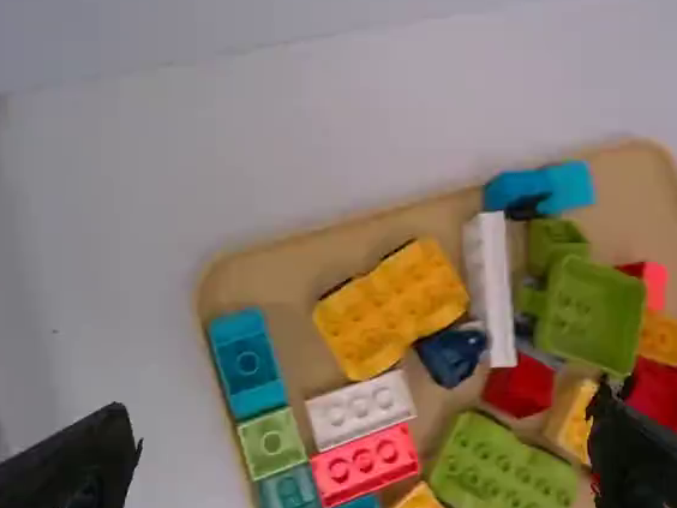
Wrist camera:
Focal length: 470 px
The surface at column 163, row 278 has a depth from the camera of 11.9 inches.
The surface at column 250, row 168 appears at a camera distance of 12.7 inches.
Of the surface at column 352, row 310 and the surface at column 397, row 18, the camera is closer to the surface at column 352, row 310.
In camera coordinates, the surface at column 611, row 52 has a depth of 15.2 inches.
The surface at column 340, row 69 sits 13.6 inches from the camera.
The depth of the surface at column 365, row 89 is 13.6 inches.
